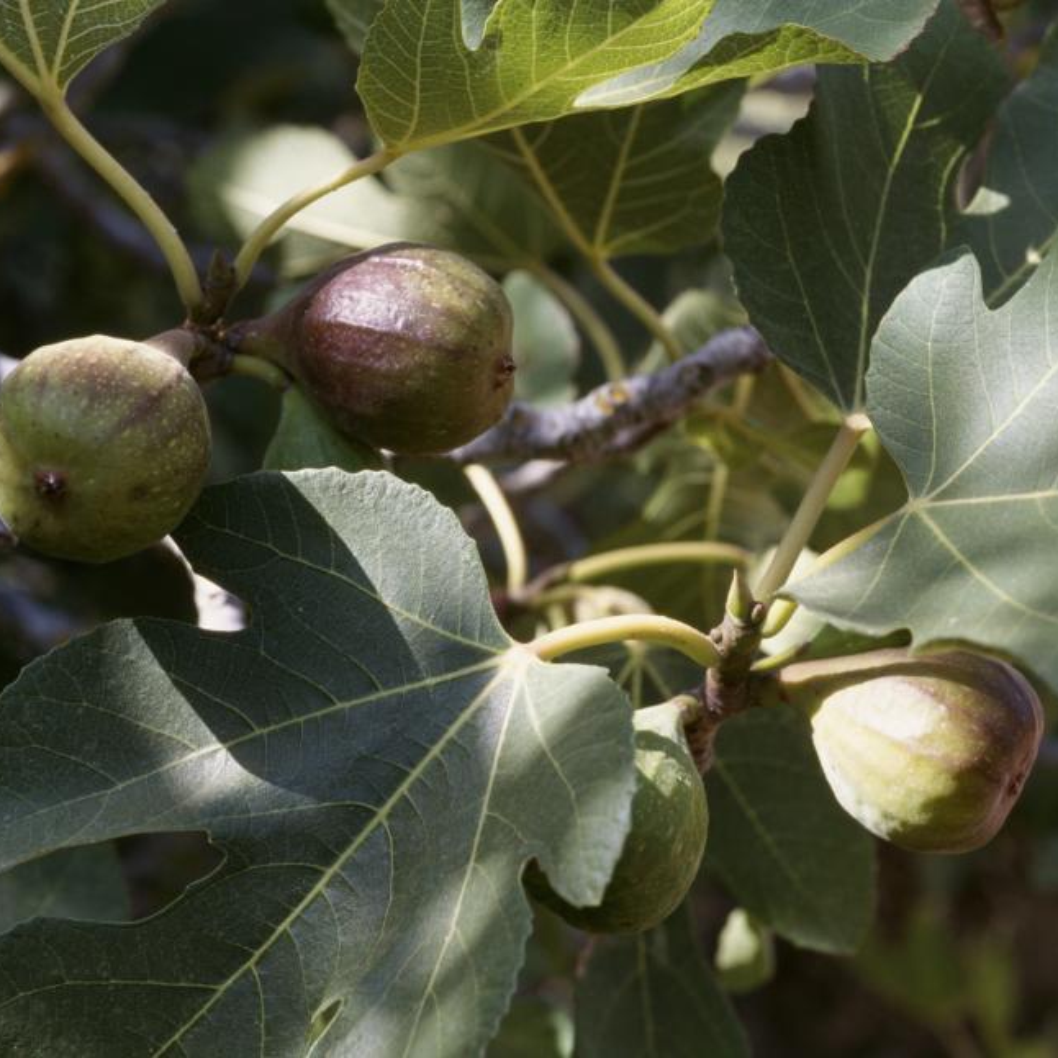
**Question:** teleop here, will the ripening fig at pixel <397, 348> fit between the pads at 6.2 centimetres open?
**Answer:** Yep

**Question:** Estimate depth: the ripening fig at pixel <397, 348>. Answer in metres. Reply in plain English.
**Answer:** Seen from the camera, the ripening fig at pixel <397, 348> lies at a depth of 0.452 metres.

